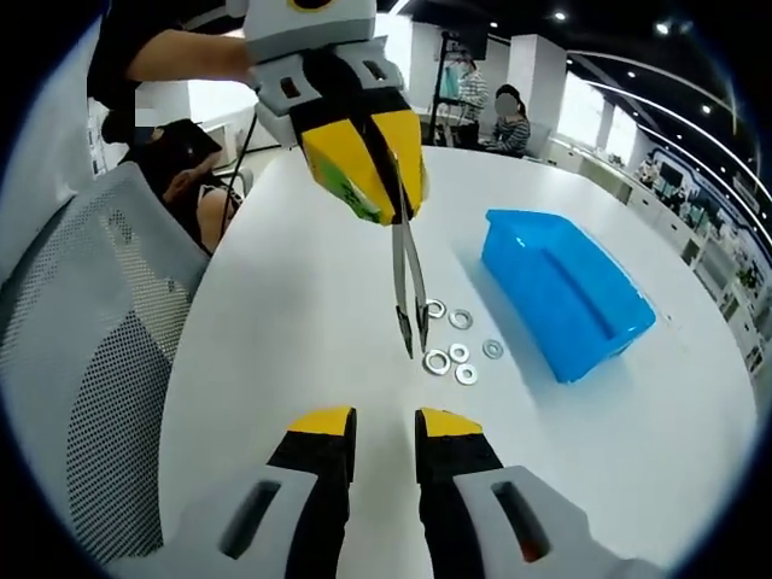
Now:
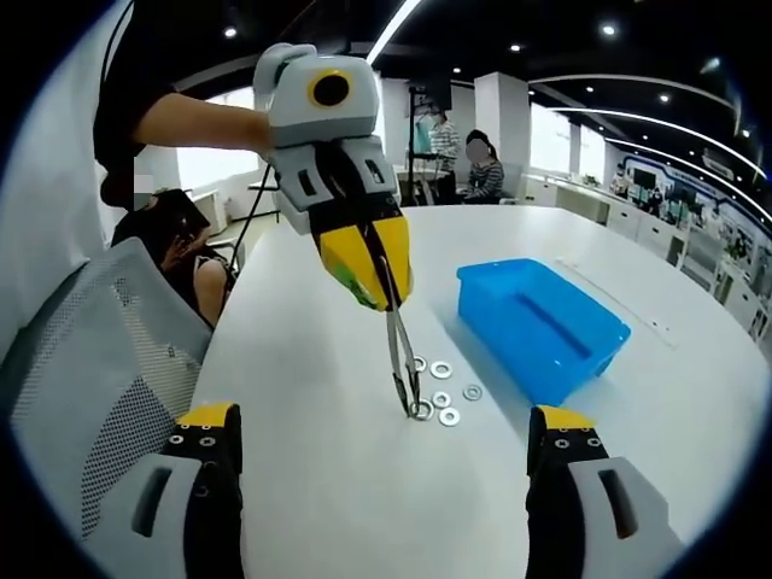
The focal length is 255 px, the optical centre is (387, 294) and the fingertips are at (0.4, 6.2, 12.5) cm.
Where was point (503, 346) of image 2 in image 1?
[528, 304]
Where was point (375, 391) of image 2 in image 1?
[381, 333]
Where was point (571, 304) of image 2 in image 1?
[599, 274]
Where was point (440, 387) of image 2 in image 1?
[459, 339]
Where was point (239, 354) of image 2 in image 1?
[232, 281]
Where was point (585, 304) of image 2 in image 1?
[614, 277]
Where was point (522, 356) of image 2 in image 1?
[552, 318]
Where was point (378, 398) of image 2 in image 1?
[383, 342]
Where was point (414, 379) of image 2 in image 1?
[422, 317]
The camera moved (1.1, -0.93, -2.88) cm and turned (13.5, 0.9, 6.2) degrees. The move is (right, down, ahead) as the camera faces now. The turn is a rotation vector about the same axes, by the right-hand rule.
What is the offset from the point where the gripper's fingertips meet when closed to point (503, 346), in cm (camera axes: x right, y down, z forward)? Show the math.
Same point in image 1: (528, 304)
Lens distortion: too large to triangulate
Estimated depth ≈ 20.5 cm
Right of the camera ≈ 10.2 cm
Down from the camera ≈ 4.6 cm
Offset = (right, down, depth) - fingertips = (10.2, 4.6, 20.5) - (0.4, 6.2, 12.5) = (9.8, -1.6, 8.0) cm
If I closed now, would that point be between the fingertips? no
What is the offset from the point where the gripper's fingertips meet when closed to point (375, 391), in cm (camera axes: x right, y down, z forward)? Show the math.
Same point in image 1: (381, 333)
Lens distortion: small
With the camera's turn undone = (381, 333) rotated by (-13.5, -0.9, -6.2) degrees = (384, 399)
Shift in x = 384 - 375 = 9 px, too small to triangulate
Estimated depth ≈ 19.4 cm
Right of the camera ≈ -0.9 cm
Down from the camera ≈ 7.8 cm
Offset = (right, down, depth) - fingertips = (-0.9, 7.8, 19.4) - (0.4, 6.2, 12.5) = (-1.3, 1.6, 6.9) cm
If I closed now, would that point be between the fingertips? no
